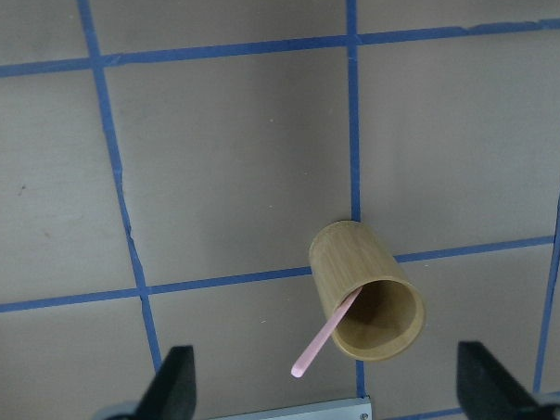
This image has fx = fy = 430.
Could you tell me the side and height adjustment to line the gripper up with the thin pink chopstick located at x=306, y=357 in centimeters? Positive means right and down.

-0.1, 7.9

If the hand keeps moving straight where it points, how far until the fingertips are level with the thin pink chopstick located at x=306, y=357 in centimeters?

16.2

